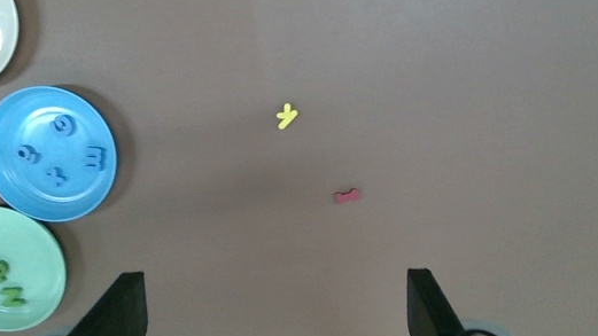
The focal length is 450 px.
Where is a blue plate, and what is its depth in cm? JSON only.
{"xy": [48, 151], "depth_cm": 64.7}
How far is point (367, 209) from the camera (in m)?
0.643
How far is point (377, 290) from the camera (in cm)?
66.2
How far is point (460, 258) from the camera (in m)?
0.648
